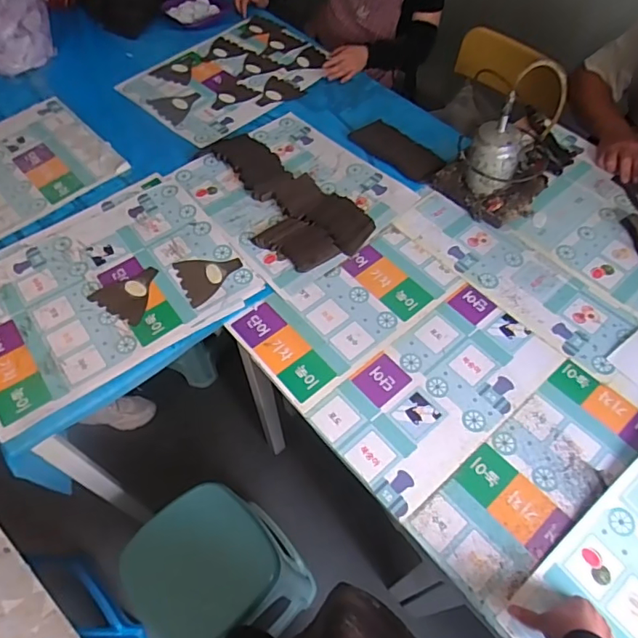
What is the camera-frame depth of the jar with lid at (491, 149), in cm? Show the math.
Opposite edges: (514, 90), (481, 197)
Actual span across the view ≈ 23.5 cm
Span in the image = √((514 − 481)² + (197 − 90)²) = 112 px
Focal length ≈ 510 px
Distance = focal length × actual span ÷ span in the image = 510 × 23.5 ÷ 112 = 107.0 cm
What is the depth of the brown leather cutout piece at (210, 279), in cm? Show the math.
Opposite edges: (171, 265), (242, 265)
Actual span across the view ≈ 14.3 cm
Span in the image = 242 − 171 = 71 px
Distance = focal length × actual span ÷ span in the image = 510 × 14.3 ÷ 71 = 102.7 cm
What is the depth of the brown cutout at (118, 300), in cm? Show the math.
Opposite edges: (152, 267), (120, 320)
Actual span across the view ≈ 12.1 cm
Span in the image = √((152 − 120)² + (320 − 267)²) = 62 px
Distance = focal length × actual span ÷ span in the image = 510 × 12.1 ÷ 62 = 99.5 cm
